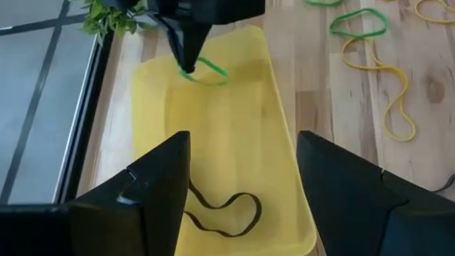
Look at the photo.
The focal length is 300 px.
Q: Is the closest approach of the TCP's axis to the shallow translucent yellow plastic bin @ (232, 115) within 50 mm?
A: No.
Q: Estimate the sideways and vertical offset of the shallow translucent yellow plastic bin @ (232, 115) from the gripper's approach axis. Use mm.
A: The in-plane displacement from the gripper axis to the shallow translucent yellow plastic bin @ (232, 115) amounts to 1 mm to the right and 110 mm down.
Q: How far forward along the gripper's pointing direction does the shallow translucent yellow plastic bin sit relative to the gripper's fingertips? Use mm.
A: The forward offset of the shallow translucent yellow plastic bin from the gripper's fingertips along the approach axis is 277 mm.
